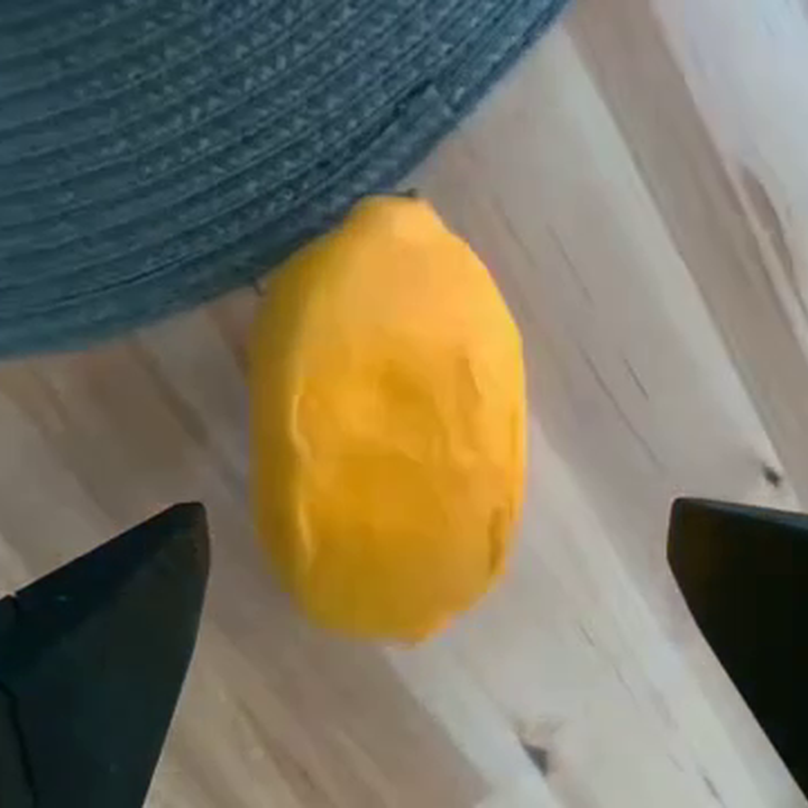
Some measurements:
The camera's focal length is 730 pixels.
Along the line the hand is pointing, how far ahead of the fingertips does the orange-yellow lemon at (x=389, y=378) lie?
0.005 m
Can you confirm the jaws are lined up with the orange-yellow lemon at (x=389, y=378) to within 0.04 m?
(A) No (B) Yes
(B)
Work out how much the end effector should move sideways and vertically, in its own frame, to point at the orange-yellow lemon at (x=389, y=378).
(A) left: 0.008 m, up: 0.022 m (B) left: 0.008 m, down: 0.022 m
(A)
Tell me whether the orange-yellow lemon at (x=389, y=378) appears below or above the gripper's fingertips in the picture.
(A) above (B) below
(A)
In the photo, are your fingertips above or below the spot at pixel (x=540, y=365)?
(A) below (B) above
(A)
